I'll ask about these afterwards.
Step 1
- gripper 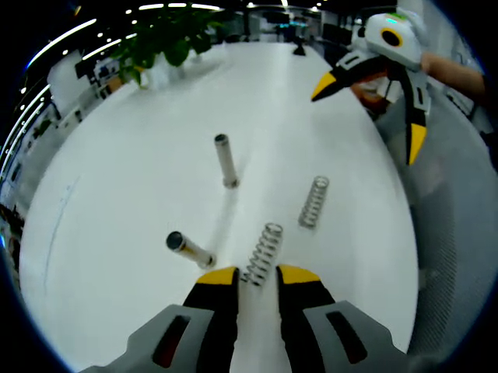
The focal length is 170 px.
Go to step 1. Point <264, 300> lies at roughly 11 centimeters from the camera.
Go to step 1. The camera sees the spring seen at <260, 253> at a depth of 13 centimeters.
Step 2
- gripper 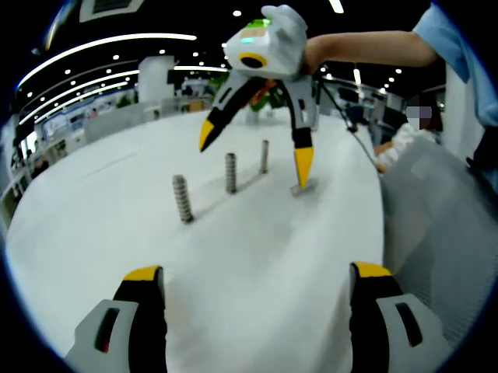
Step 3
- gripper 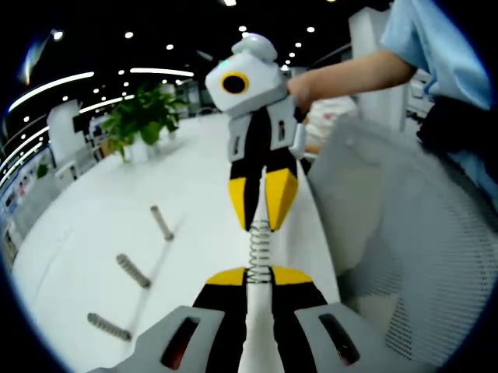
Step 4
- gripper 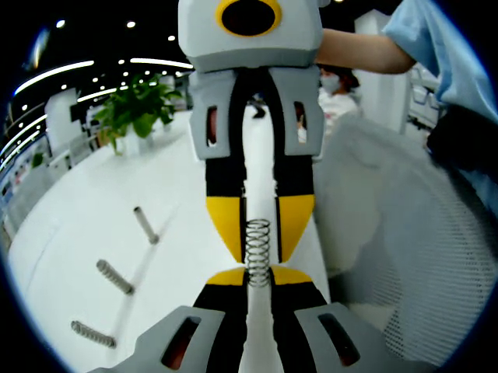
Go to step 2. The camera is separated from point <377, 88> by 344 centimeters.
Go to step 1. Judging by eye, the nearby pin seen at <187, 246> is 8 centimeters from the camera.
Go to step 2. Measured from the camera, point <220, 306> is 11 centimeters away.
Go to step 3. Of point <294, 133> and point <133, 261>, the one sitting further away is point <133, 261>.
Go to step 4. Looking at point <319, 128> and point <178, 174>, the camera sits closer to point <319, 128>.
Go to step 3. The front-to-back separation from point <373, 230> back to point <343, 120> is 10 centimeters.
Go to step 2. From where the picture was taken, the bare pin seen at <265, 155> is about 28 centimeters away.
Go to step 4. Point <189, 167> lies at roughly 38 centimeters from the camera.
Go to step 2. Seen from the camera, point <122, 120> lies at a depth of 71 centimeters.
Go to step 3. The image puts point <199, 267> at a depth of 18 centimeters.
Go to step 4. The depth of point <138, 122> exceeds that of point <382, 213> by 27 centimeters.
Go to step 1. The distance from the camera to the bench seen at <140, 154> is 21 centimeters.
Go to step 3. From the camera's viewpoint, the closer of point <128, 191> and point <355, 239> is point <355, 239>.
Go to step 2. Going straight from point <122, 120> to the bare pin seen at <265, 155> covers 100 centimeters.
